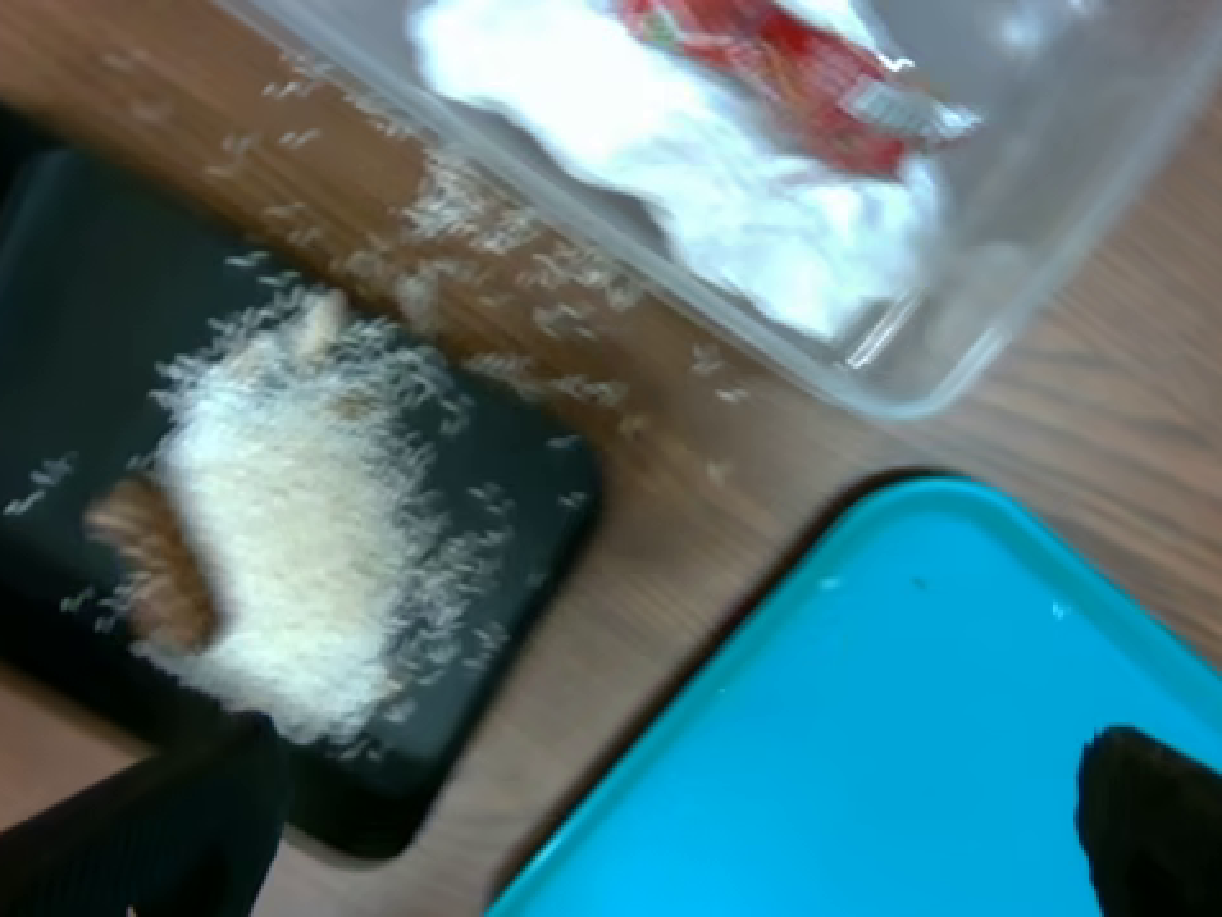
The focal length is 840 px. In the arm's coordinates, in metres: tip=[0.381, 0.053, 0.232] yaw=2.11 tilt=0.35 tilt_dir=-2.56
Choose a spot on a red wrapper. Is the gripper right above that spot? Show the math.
Red wrapper: pixel (856, 113)
Where the gripper would land: (695, 490)
Gap right in the image ~ 0.050 m
Gap up in the image ~ 0.129 m
Image right, in the arm's axes = (cos(yaw), sin(yaw)) = (cos(2.11), sin(2.11)) = (-0.513, 0.858)
Image up, in the arm's axes = (-sin(yaw), cos(yaw)) = (-0.858, -0.513)
Move = gap right * image right + gap up * image up = 0.050 * (-0.513, 0.858) + 0.129 * (-0.858, -0.513) = (-0.136, -0.023) m
Goal = tip + move = (0.381, 0.053) + (-0.136, -0.023) = (0.245, 0.030) m
Length of the move = sqrt((-0.136)**2 + (-0.023)**2) = 0.138 m
Lined up (within 0.02 m)? 0.138 >= 0.02, so no
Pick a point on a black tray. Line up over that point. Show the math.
Black tray: pixel (49, 277)
Where the gripper would land: (695, 490)
Gap right in the image ~ -0.251 m
Gap up in the image ~ 0.080 m
Image right, in the arm's axes = (cos(yaw), sin(yaw)) = (cos(2.11), sin(2.11)) = (-0.513, 0.858)
Image up, in the arm's axes = (-sin(yaw), cos(yaw)) = (-0.858, -0.513)
Move = gap right * image right + gap up * image up = -0.251 * (-0.513, 0.858) + 0.080 * (-0.858, -0.513) = (0.060, -0.256) m
Goal = tip + move = (0.381, 0.053) + (0.060, -0.256) = (0.441, -0.203) m
Length of the move = sqrt(0.060**2 + (-0.256)**2) = 0.263 m
Lined up to begin with (within 0.02 m)? 0.263 >= 0.02, so no
